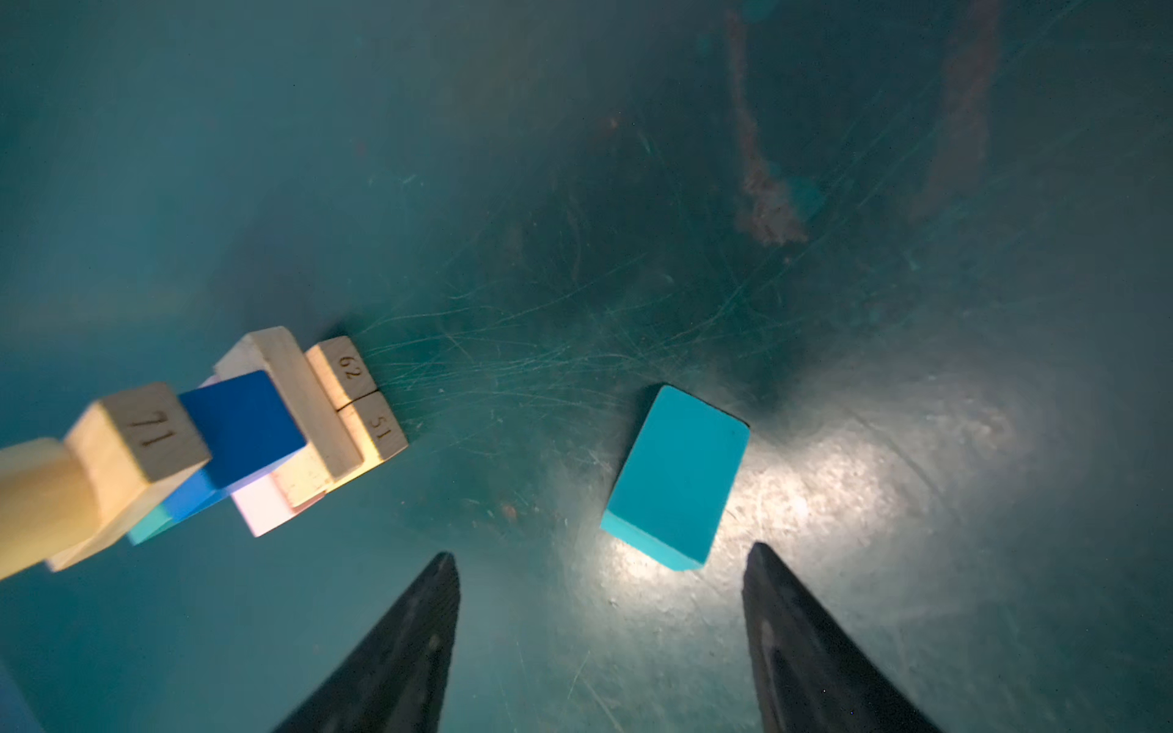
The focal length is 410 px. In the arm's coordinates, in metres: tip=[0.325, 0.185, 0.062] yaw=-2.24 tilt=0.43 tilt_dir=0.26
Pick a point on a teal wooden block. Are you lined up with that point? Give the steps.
Teal wooden block: at (666, 507)
Where the gripper would land: (612, 515)
Error right in the image: about 0.015 m
Error up in the image: about 0.003 m
Image right, in the arm's axes = (cos(yaw), sin(yaw)) = (cos(-2.24), sin(-2.24)) = (-0.620, -0.784)
Image up, in the arm's axes = (-sin(yaw), cos(yaw)) = (0.784, -0.620)
Move = error right * image right + error up * image up = 0.015 * (-0.620, -0.784) + 0.003 * (0.784, -0.620) = (-0.007, -0.014) m
New position = tip + move = (0.325, 0.185) + (-0.007, -0.014) = (0.318, 0.171) m
Length of the move = sqrt((-0.007)^2 + (-0.014)^2) = 0.016 m
Lined up (within 0.02 m)? 0.016 < 0.02, so yes
